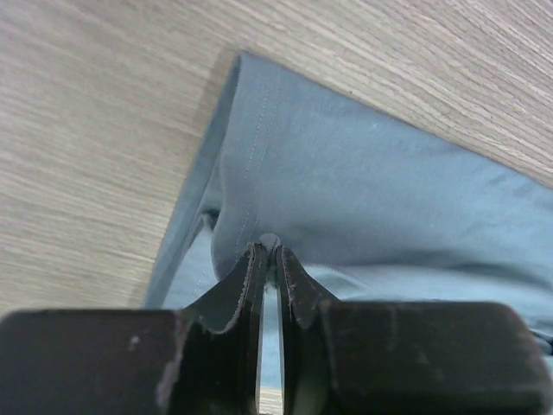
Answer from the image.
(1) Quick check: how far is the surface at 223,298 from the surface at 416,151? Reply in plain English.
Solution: Measured point to point, the surface at 223,298 and the surface at 416,151 are 0.169 m apart.
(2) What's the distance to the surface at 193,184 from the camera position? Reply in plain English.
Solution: The surface at 193,184 is at a depth of 0.190 m.
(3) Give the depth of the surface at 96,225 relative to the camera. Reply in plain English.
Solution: The surface at 96,225 appears at a camera distance of 0.190 m.
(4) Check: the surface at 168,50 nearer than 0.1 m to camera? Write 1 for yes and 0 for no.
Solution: 0
